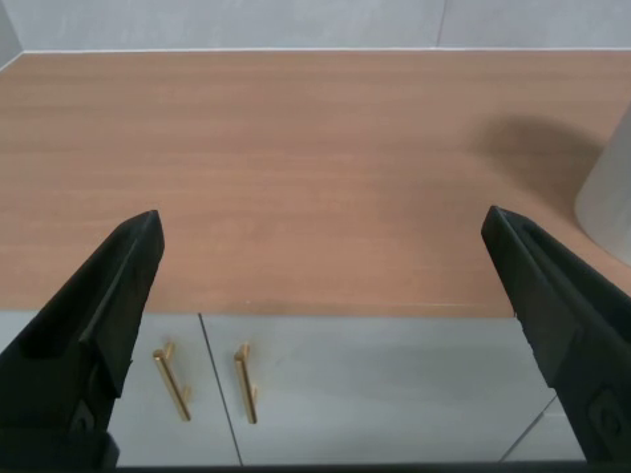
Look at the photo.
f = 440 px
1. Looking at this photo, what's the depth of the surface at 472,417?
about 58.2 cm
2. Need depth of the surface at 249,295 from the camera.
about 37.6 cm
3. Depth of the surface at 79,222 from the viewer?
about 43.9 cm
